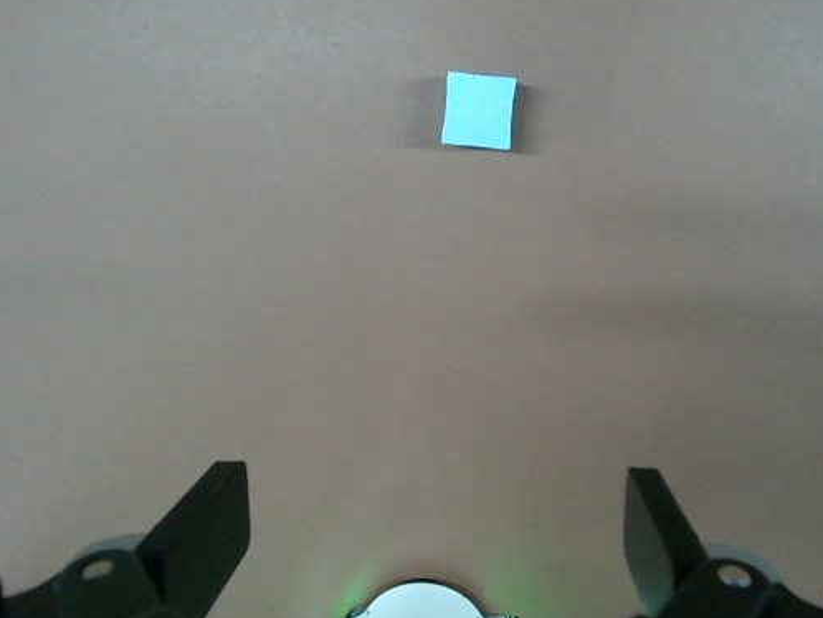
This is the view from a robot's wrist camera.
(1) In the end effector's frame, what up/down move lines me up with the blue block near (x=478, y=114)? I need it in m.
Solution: It's 0.154 m up.
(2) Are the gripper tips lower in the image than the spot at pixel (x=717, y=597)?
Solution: No.
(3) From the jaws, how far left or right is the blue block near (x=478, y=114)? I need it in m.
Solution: 0.010 m to the right, roughly.
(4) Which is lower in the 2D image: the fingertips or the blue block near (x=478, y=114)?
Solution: In the 2D image, the fingertips appear lower than the blue block near (x=478, y=114).
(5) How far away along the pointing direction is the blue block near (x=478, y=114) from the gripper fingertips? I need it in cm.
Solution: That'd be 40.1 cm.
